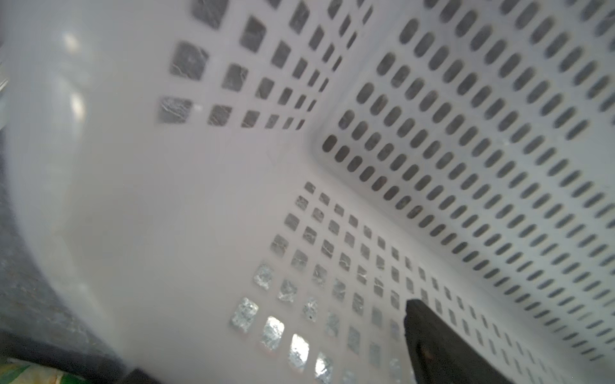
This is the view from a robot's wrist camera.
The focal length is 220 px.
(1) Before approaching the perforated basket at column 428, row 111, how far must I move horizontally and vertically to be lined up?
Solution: Right: 76 mm, then up: 67 mm.
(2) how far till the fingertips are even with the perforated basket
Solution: About 83 mm.
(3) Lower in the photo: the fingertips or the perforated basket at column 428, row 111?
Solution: The fingertips.
